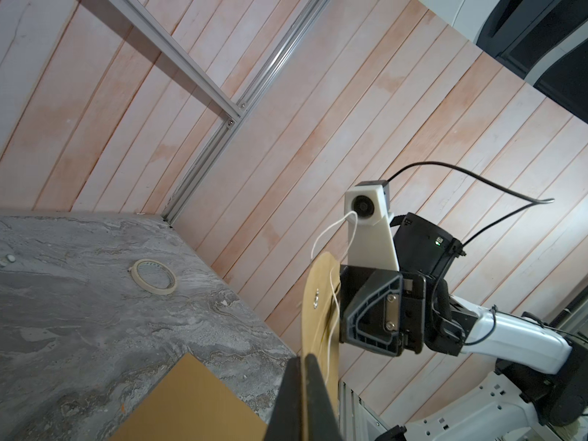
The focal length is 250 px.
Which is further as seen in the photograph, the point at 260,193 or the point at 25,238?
the point at 260,193

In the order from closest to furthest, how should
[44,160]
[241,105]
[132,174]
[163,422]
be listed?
[163,422] < [44,160] < [132,174] < [241,105]

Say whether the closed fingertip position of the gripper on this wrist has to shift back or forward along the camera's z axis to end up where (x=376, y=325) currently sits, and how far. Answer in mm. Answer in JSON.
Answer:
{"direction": "forward", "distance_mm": 112}

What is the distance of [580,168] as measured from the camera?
61.1 centimetres

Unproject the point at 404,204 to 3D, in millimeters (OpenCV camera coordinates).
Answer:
(319, -43, 699)

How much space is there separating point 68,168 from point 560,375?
880 millimetres

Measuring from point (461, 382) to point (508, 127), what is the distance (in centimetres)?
66.3

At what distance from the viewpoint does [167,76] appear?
539mm

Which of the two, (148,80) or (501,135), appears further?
(501,135)

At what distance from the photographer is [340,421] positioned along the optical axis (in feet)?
1.849

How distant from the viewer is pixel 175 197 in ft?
2.572

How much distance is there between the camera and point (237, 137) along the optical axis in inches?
30.66

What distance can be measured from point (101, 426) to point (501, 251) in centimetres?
87.2

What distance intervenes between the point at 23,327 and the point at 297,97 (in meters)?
0.725

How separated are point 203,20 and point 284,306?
2.278 ft

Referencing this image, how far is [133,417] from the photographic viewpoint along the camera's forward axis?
0.998 ft

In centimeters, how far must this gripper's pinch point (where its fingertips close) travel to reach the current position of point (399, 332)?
14.2

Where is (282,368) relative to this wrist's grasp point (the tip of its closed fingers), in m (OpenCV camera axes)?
(-0.030, 0.273, 0.481)

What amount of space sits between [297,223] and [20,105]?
0.582 metres

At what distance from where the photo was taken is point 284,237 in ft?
2.499

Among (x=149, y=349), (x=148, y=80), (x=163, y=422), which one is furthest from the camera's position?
(x=148, y=80)

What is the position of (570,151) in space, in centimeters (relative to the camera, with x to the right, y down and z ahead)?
(71.6, -16.6, 61.7)

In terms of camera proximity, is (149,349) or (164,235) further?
(164,235)

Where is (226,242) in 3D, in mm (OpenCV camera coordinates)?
(-211, 67, 790)

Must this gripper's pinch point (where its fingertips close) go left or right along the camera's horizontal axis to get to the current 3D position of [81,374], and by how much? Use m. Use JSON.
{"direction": "left", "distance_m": 0.264}

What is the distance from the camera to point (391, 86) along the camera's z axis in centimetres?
70.1

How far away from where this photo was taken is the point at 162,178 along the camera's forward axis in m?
0.702
